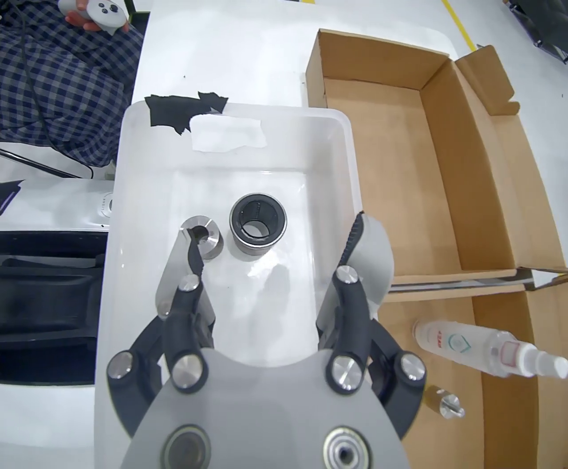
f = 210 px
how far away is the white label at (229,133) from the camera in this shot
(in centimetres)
21 cm

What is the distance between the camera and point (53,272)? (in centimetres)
48 cm

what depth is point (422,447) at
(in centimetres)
22 cm

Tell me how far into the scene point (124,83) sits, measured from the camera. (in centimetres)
46 cm

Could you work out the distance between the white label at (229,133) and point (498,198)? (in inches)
13 in

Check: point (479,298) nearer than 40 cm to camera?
yes

